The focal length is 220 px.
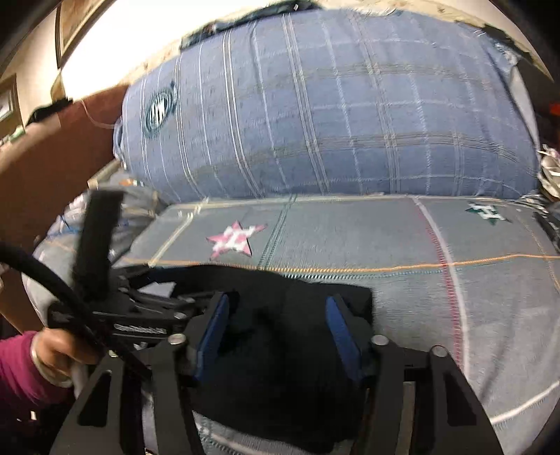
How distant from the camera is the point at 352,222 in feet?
1.02

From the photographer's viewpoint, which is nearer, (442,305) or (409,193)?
(442,305)

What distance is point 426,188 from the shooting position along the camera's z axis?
14.14 inches

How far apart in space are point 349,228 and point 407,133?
0.24 meters

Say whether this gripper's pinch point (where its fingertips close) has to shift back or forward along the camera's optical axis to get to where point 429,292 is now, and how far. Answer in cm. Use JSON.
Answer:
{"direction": "forward", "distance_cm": 5.4}

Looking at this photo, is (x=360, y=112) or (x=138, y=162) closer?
(x=360, y=112)

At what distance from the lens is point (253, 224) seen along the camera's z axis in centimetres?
36.8

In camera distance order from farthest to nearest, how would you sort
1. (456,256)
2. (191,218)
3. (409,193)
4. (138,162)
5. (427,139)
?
1. (138,162)
2. (191,218)
3. (409,193)
4. (427,139)
5. (456,256)

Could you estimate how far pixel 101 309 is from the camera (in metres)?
0.10

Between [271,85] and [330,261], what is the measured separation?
1.215 feet

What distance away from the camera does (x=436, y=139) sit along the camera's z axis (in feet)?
0.98

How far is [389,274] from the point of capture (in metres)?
0.22

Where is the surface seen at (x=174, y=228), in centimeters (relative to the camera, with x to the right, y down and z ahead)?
(-23.2, -2.9, 44.7)

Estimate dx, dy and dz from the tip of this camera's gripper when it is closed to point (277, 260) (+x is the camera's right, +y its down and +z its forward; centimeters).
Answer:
(-0.1, -1.0, 15.0)

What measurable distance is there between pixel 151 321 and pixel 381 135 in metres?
0.44

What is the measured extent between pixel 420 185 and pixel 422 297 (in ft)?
0.94

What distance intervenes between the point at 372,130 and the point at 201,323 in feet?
1.36

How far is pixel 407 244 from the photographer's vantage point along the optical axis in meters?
0.24

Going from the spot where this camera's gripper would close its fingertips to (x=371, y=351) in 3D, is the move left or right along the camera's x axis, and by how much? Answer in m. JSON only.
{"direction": "right", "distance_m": 0.036}

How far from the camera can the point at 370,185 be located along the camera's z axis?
405 mm

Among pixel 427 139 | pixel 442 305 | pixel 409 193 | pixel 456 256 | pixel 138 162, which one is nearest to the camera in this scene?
pixel 442 305

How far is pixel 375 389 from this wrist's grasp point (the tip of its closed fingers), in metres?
0.08

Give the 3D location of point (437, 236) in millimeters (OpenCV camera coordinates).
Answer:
(223, -6, 239)

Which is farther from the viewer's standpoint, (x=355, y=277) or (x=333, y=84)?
(x=333, y=84)

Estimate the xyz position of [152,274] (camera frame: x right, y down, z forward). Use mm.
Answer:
(-138, 37, 208)

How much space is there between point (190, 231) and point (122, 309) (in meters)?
0.31

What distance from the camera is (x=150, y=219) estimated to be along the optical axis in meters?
0.52
